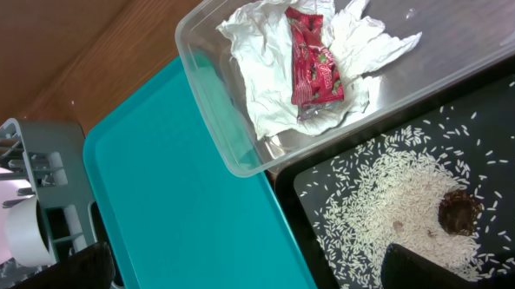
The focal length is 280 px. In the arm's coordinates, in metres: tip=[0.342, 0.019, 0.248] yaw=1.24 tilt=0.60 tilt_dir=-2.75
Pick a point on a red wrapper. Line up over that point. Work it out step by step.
Red wrapper: at (316, 79)
Spot straight below the gripper: (337, 187)
Gap right in the picture ≈ -0.016 m
Gap up in the picture ≈ 0.114 m
Picture right, in the arm's axes = (cos(yaw), sin(yaw)) = (cos(1.24), sin(1.24)) = (0.325, 0.946)
Picture up, in the arm's axes = (-sin(yaw), cos(yaw)) = (-0.946, 0.325)
Move = gap right × picture right + gap up × picture up = -0.016 × (0.325, 0.946) + 0.114 × (-0.946, 0.325) = (-0.113, 0.022) m
New position = tip + move = (0.342, 0.019) + (-0.113, 0.022) = (0.229, 0.041) m
Distance to move = √((-0.113)² + 0.022²) = 0.115 m
Lined up already (within 0.02 m)? 0.115 ≥ 0.02, so no
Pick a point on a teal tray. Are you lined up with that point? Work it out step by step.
Teal tray: at (208, 256)
Spot straight below the gripper: (337, 187)
Gap right in the picture ≈ -0.176 m
Gap up in the picture ≈ -0.107 m
Picture right, in the arm's axes = (cos(yaw), sin(yaw)) = (cos(1.24), sin(1.24)) = (0.325, 0.946)
Picture up, in the arm's axes = (-sin(yaw), cos(yaw)) = (-0.946, 0.325)
Move = gap right × picture right + gap up × picture up = -0.176 × (0.325, 0.946) + (-0.107) × (-0.946, 0.325) = (0.044, -0.201) m
New position = tip + move = (0.342, 0.019) + (0.044, -0.201) = (0.386, -0.182) m
Distance to move = √(0.044² + (-0.201)²) = 0.206 m
Lined up (within 0.02 m)? 0.206 ≥ 0.02, so no
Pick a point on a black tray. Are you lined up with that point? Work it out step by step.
Black tray: at (477, 95)
Spot straight below the gripper: (337, 187)
Gap right in the picture ≈ 0.129 m
Gap up in the picture ≈ 0.095 m
Picture right, in the arm's axes = (cos(yaw), sin(yaw)) = (cos(1.24), sin(1.24)) = (0.325, 0.946)
Picture up, in the arm's axes = (-sin(yaw), cos(yaw)) = (-0.946, 0.325)
Move = gap right × picture right + gap up × picture up = 0.129 × (0.325, 0.946) + 0.095 × (-0.946, 0.325) = (-0.048, 0.153) m
New position = tip + move = (0.342, 0.019) + (-0.048, 0.153) = (0.294, 0.172) m
Distance to move = √((-0.048)² + 0.153²) = 0.160 m
Lined up (within 0.02 m)? 0.160 ≥ 0.02, so no
